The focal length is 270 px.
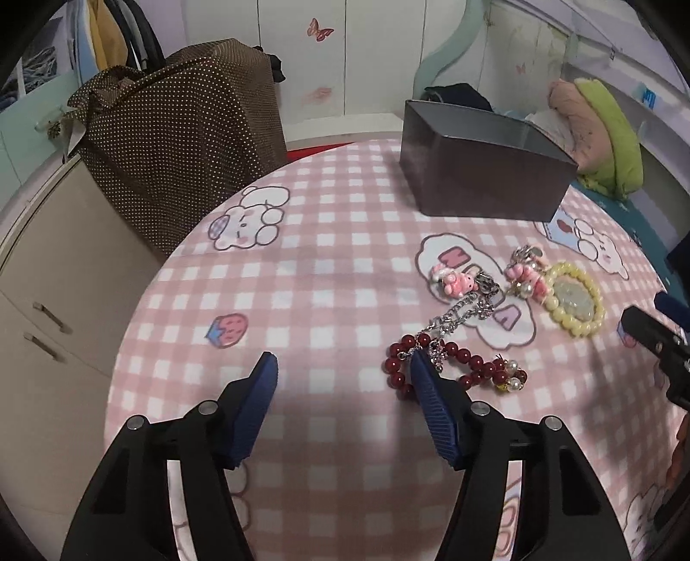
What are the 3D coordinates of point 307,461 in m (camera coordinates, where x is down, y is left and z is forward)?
(0.079, 0.017, 0.103)

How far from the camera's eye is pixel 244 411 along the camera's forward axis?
0.257 ft

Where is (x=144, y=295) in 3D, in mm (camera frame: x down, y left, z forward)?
(5, 151, 159)

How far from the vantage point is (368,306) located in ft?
0.495

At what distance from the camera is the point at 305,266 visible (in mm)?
169

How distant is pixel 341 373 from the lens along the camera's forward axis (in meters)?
0.128

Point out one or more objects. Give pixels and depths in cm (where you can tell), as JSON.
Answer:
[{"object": "pink checked tablecloth", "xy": [328, 267], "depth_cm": 16.8}, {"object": "beige cabinet", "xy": [52, 302]}, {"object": "brown dotted bag", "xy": [173, 138], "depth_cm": 47.4}, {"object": "yellow bead bracelet", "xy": [574, 297]}, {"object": "dark red bead bracelet", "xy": [475, 360]}, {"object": "silver chain", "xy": [466, 313]}]

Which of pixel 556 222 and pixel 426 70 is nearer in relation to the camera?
pixel 556 222

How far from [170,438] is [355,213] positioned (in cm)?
18.4

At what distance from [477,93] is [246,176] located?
4.069 feet

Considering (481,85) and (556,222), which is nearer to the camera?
(556,222)

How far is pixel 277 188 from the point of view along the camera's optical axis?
0.225 m

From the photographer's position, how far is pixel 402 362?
0.422 feet

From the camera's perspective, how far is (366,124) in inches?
44.09

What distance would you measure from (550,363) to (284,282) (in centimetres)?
17.4

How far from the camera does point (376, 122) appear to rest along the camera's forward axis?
1.130m

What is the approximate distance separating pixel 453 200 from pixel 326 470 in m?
0.193

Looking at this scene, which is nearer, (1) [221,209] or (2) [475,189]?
(2) [475,189]
